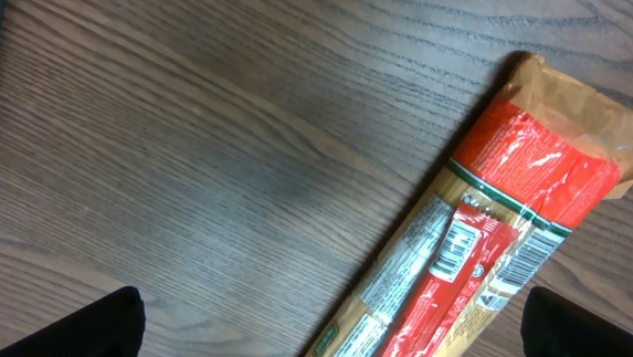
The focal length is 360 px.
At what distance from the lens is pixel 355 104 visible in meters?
0.205

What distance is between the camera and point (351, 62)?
19.8 centimetres

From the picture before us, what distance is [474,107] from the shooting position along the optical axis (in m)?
0.203

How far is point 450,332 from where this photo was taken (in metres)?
0.209

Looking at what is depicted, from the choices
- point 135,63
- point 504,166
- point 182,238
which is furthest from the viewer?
point 182,238

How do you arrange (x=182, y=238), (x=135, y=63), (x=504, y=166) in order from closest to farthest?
(x=504, y=166)
(x=135, y=63)
(x=182, y=238)

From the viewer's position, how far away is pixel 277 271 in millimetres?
245

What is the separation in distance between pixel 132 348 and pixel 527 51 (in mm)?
221

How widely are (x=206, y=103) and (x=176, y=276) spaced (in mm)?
123

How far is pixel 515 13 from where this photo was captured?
7.33 inches

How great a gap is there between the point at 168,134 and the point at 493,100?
7.26 inches

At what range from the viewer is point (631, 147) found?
182 mm

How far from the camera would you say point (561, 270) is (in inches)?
9.32

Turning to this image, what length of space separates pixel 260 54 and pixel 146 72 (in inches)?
2.57

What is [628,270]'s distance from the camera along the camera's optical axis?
23.5cm

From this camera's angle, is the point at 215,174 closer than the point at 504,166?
No

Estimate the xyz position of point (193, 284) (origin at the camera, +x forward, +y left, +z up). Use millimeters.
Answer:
(251, 85, -74)

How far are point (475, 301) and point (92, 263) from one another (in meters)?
0.250

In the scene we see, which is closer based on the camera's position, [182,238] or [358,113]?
[358,113]

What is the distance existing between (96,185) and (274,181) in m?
0.112

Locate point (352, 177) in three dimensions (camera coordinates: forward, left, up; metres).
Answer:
(0.220, -0.023, 0.001)

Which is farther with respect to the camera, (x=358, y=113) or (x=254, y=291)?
(x=254, y=291)

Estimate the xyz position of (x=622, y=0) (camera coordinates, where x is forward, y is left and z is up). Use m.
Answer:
(0.182, -0.161, 0.094)
